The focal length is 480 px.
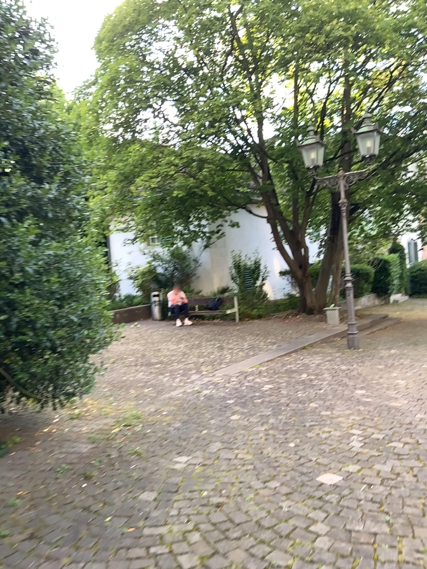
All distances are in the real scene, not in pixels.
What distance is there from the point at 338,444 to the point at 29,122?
125 inches

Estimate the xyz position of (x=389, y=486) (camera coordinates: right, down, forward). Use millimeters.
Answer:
(1037, 1225, 2797)

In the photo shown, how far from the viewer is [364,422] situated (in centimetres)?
400

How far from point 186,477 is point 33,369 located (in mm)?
1318

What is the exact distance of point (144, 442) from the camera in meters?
3.82

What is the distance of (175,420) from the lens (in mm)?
4430

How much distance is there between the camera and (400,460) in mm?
3174

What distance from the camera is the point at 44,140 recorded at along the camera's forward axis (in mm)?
3373

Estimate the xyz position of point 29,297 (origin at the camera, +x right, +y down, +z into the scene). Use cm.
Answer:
(-123, 13, 319)

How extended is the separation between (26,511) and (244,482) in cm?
129

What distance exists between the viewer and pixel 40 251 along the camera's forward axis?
10.6ft

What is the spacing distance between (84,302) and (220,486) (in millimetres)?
1670

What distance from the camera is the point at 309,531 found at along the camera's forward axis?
236 centimetres

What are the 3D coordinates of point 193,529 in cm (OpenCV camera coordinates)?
(-10, 128, 244)

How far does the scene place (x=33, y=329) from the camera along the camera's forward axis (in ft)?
11.3

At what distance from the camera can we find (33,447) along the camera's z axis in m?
3.78
